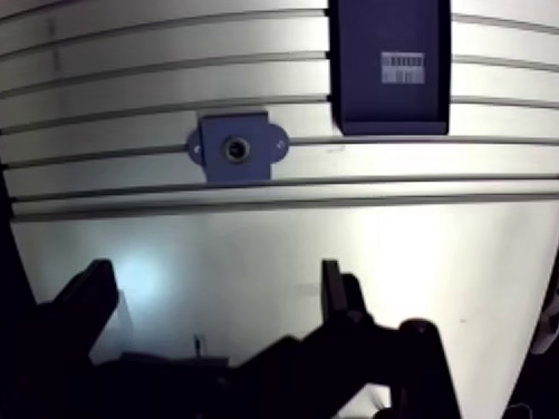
| camera depth of pixel <180, 207> | 53.0 cm |
| distance camera to pixel <354, 255> | 54.2 cm |
| distance camera to pixel <140, 348> | 60.7 cm |
| line length pixel <553, 98> to pixel <354, 255> | 34.3 cm |
| pixel <212, 220> depth from viewpoint | 52.5 cm |
| depth at pixel <417, 179> | 51.5 cm |
| pixel <39, 128> depth from viewpoint | 49.5 cm |
